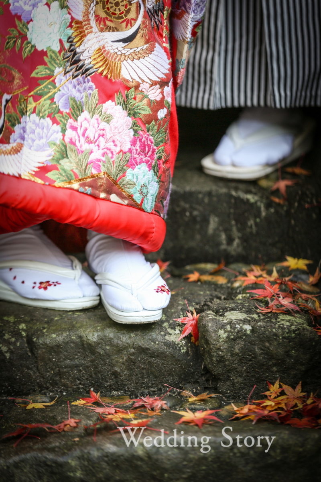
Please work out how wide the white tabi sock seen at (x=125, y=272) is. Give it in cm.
7.9
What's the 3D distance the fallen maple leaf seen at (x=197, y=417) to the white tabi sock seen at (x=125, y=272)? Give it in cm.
21.6
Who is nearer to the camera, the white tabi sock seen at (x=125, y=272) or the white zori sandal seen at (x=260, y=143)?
white tabi sock
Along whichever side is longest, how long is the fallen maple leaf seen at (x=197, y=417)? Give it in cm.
6.0
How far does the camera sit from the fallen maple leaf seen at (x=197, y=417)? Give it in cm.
54.7
